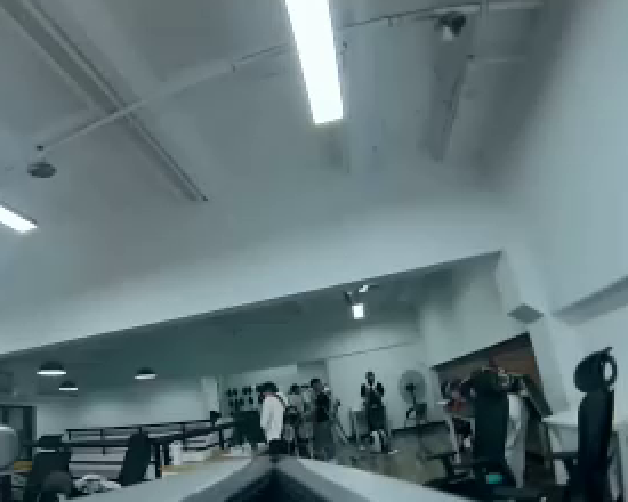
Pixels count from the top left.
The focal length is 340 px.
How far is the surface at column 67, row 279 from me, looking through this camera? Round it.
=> Approx. 11 feet.
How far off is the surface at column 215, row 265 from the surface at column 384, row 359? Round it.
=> Approx. 10 feet.
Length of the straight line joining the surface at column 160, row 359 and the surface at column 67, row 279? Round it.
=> Approx. 7 feet.
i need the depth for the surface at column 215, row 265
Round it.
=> Approx. 10 feet.
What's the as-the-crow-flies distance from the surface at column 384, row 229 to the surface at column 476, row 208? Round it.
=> Approx. 3 feet.
